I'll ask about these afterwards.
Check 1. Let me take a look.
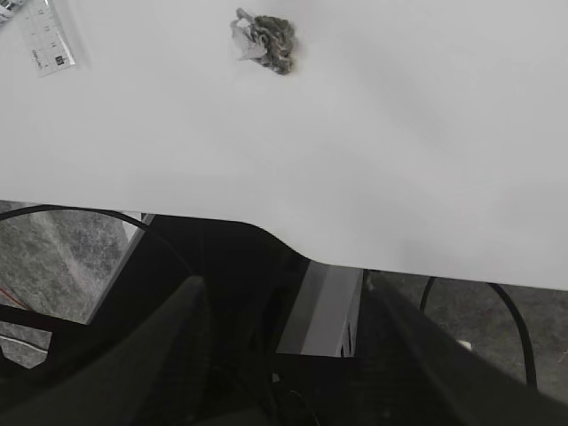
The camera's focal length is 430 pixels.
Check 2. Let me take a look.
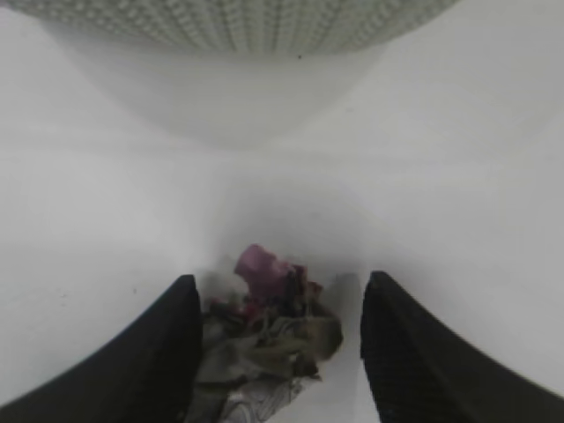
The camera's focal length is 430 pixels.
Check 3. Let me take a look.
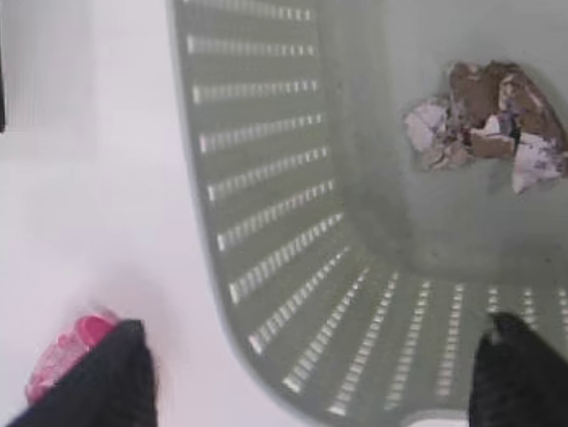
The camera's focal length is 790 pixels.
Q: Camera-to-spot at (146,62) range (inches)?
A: Maybe 10.7 inches.
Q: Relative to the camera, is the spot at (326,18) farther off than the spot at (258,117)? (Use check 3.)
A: Yep
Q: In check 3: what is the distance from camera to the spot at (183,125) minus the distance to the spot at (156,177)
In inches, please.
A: Around -4.2 inches, I think.
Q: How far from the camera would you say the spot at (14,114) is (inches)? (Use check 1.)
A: Somewhere near 12.2 inches.
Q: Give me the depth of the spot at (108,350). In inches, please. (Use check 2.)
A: Around 3.2 inches.
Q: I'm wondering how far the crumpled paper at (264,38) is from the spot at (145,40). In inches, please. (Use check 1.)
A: Roughly 3.4 inches.
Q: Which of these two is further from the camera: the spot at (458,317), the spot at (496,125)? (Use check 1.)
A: That would be the spot at (458,317).
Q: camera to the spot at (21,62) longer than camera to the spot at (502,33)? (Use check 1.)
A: Yep
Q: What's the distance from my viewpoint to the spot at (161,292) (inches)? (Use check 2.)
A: About 5.0 inches.
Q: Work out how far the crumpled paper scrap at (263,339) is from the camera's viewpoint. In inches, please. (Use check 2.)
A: The camera is 4.5 inches from the crumpled paper scrap at (263,339).
